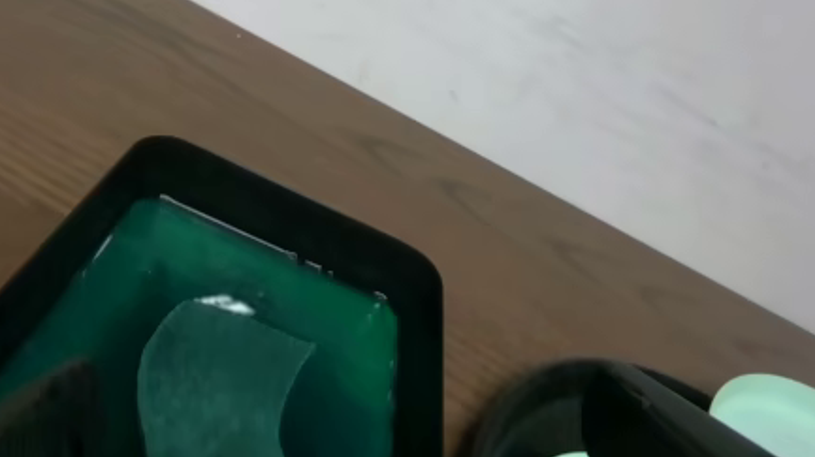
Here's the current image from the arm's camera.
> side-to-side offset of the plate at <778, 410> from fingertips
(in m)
Best guess: 0.291 m to the right.
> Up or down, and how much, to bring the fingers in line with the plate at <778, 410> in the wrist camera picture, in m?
The plate at <778, 410> is 0.250 m down.
